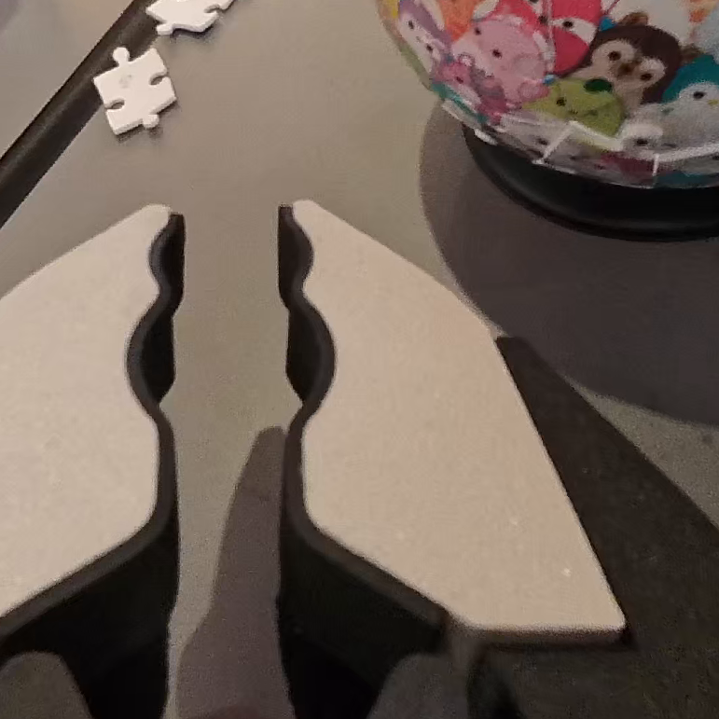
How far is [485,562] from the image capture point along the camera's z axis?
0.239 feet

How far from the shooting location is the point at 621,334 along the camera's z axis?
0.181 metres

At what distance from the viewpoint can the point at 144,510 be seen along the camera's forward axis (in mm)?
72

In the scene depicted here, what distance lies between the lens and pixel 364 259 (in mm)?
110

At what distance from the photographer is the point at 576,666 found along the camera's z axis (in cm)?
6.7

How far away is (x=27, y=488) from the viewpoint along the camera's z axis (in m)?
0.072

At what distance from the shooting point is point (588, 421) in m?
0.089
